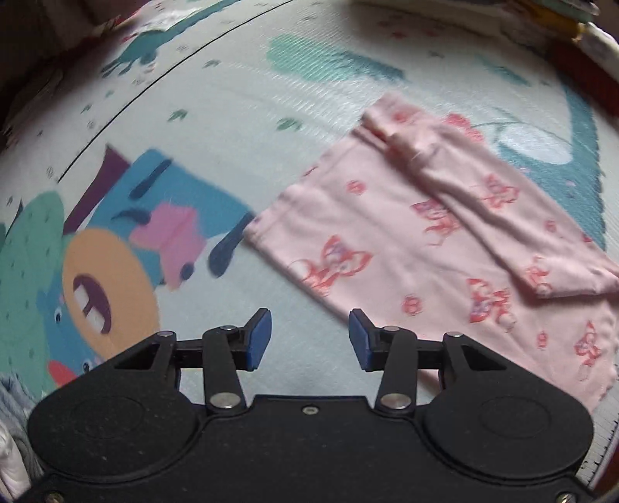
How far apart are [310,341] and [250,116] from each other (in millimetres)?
225

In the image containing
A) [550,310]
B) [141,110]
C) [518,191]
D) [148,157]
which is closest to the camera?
[550,310]

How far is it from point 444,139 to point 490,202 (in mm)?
77

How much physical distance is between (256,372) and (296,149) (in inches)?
7.40

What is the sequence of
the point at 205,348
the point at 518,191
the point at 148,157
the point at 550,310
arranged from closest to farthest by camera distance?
1. the point at 205,348
2. the point at 550,310
3. the point at 518,191
4. the point at 148,157

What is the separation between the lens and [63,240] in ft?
0.770

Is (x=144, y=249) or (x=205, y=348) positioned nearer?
(x=205, y=348)

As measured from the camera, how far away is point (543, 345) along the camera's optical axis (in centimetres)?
16.7

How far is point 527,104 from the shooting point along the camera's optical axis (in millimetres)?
271

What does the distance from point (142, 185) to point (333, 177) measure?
189 millimetres

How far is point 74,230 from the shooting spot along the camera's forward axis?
9.37 inches

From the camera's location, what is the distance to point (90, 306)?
0.205 m

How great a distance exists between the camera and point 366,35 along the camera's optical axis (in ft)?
1.088

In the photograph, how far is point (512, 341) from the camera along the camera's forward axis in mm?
172

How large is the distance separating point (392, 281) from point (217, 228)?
0.142m

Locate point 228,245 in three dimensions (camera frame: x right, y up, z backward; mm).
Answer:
(-63, 5, -217)

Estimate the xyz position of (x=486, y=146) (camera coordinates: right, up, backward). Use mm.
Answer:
(177, 105, -236)

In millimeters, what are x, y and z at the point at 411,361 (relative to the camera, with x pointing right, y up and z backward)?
(30, -32, -76)

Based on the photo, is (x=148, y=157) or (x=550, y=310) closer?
(x=550, y=310)

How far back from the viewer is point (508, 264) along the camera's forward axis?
19.4 cm

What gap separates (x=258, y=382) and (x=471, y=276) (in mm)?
173

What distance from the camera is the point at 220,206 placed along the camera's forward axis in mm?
230
